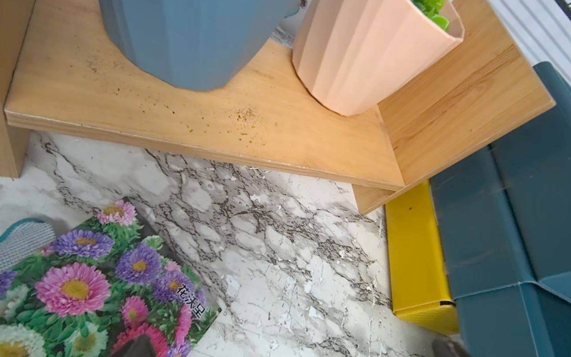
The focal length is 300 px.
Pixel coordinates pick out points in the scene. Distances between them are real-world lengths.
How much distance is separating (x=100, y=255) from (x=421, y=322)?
331 mm

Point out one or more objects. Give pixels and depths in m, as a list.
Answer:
- seed packet [68, 296]: 0.178 m

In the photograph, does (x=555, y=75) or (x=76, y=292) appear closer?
(x=76, y=292)

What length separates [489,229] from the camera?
0.905 feet

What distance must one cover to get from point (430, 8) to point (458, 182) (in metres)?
0.177

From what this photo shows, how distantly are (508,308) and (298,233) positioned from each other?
193 millimetres

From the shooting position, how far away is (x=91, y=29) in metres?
0.207

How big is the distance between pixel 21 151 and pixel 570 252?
399 mm

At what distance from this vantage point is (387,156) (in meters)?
0.340

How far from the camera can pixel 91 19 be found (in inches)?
8.31

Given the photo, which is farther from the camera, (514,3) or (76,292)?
(514,3)

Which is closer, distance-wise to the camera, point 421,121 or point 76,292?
point 76,292

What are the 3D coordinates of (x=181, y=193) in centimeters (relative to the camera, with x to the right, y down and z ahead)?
(-9.3, 1.3, 26.8)

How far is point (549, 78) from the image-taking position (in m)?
0.288

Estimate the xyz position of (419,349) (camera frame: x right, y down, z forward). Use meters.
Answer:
(0.155, 0.185, 0.335)

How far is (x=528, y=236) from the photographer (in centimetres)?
24.7

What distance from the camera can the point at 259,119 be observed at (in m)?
0.256

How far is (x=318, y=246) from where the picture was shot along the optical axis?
32.6cm
